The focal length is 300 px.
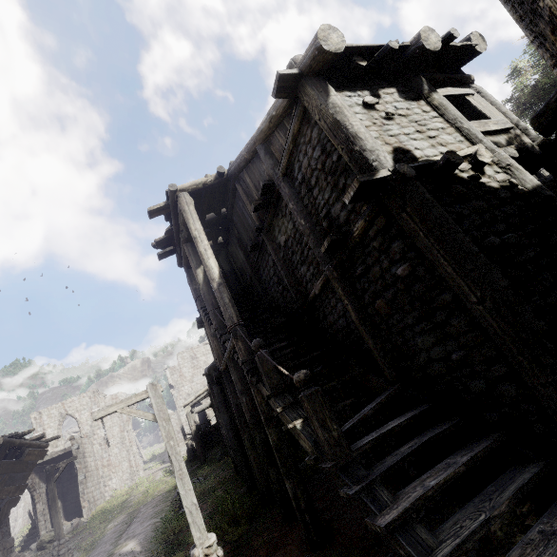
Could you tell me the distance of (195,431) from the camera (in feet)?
78.2

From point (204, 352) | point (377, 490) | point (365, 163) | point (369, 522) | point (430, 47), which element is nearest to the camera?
point (369, 522)

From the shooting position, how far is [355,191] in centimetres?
453

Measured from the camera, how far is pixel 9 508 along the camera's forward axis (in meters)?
13.9

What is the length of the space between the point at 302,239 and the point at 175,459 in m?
6.05

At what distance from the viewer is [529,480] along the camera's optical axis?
11.5ft

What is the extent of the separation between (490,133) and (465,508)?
704 centimetres

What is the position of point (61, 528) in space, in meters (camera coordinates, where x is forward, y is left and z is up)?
(15.52, 11.16, -12.78)

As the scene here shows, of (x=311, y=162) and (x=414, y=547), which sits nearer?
(x=414, y=547)

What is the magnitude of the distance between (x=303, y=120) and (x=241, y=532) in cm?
1150

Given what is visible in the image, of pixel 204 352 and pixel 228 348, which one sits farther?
pixel 204 352

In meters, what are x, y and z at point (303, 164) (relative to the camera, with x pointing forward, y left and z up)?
(6.89, -0.57, 2.58)

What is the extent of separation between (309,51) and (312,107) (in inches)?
34.6

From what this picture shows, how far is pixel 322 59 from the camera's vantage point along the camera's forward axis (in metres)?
5.38

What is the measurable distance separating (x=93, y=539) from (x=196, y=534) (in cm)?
1745

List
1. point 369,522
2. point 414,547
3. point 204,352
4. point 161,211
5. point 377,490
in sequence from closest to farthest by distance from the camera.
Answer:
point 414,547
point 369,522
point 377,490
point 161,211
point 204,352

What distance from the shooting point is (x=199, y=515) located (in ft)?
21.5

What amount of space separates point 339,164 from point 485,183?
251 centimetres

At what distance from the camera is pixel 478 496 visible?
3.67 metres

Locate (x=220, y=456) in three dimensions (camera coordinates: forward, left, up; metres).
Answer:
(23.16, 4.48, -13.59)

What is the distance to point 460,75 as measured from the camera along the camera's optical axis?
25.0ft

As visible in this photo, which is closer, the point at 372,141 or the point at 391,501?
the point at 391,501

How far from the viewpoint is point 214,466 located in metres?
22.1
